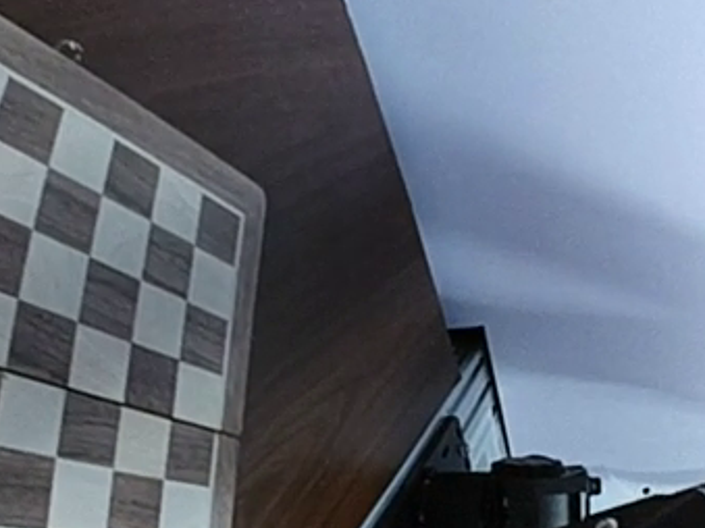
Seen from the camera, the spot at (606, 113) lies at a depth of 58.3 centimeters.
The spot at (666, 15) appears at a camera distance of 53.1 centimeters.
Along the camera's viewing axis, the spot at (681, 107) is 55.3 centimeters out.
In the real scene, the spot at (200, 150) and the spot at (666, 15) are separated by 41.2 centimeters, point to point.
The spot at (200, 150) has a depth from the camera of 36.1 centimeters.
Measured from the camera, the spot at (65, 217) is 27.8 centimeters away.
Between the spot at (15, 373) and the spot at (113, 154), the more distant from the lens is the spot at (113, 154).
